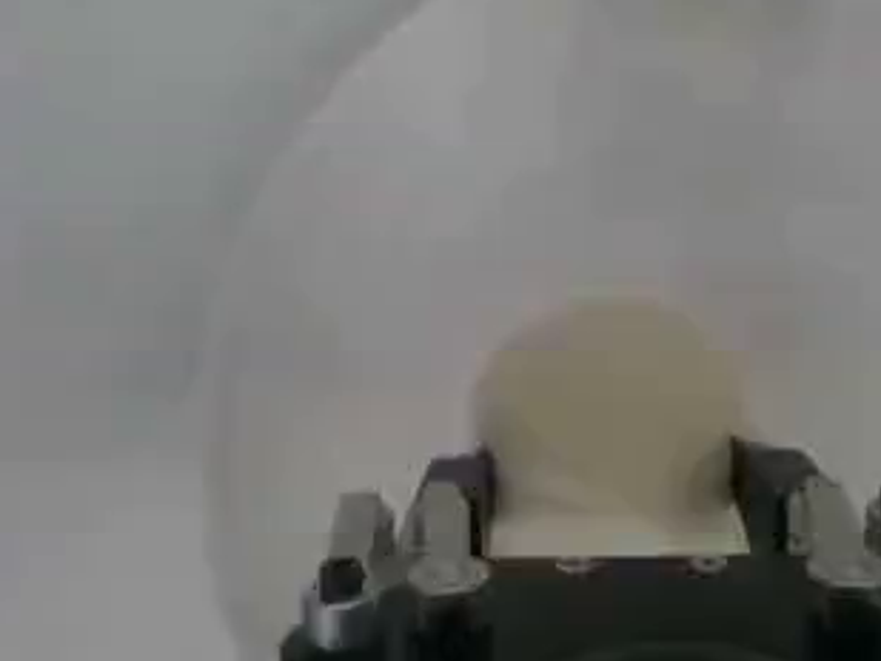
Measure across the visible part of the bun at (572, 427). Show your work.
Physical span ≈ 6.0 cm
Opposite edges: (474, 427), (742, 427)
Span in the image = 742 − 474 = 268 px
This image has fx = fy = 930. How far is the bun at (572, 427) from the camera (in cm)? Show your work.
Distance = focal length × physical span ÷ span in the image = 930 × 6.0 ÷ 268 = 20.8 cm
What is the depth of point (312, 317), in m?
0.26
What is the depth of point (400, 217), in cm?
26.4
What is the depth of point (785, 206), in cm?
28.1
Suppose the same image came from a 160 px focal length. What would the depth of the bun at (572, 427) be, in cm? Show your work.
Distance = focal length × physical span ÷ span in the image = 160 × 6.0 ÷ 268 = 3.6 cm
